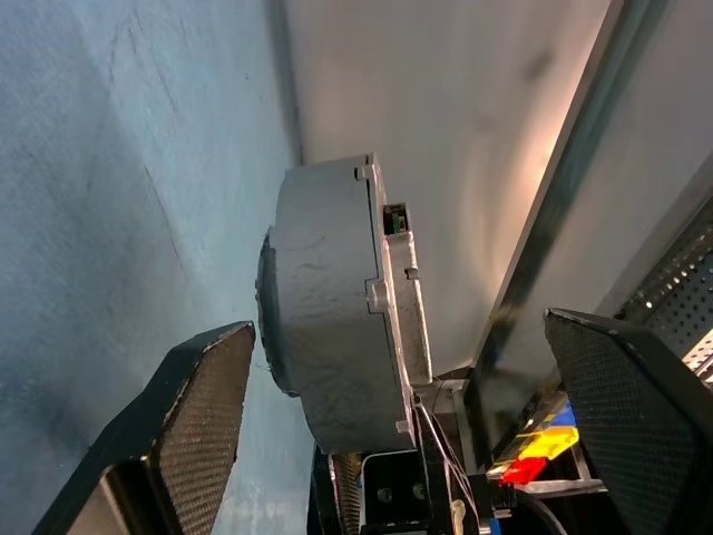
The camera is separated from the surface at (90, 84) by 14.0 centimetres.
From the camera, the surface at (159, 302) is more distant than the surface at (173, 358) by 9.8 centimetres.
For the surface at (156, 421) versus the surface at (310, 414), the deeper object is the surface at (310, 414).
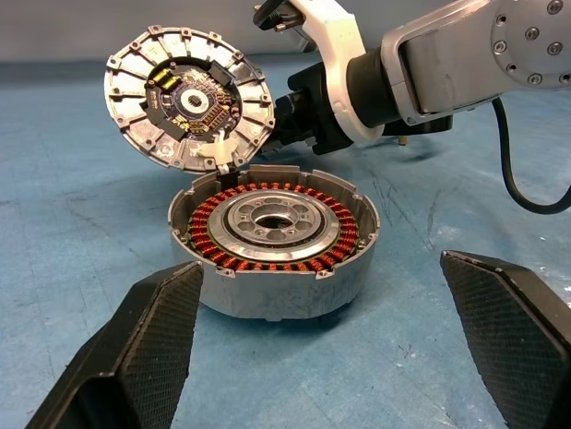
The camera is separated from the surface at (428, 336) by 16.0 centimetres.
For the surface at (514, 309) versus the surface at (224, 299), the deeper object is the surface at (224, 299).
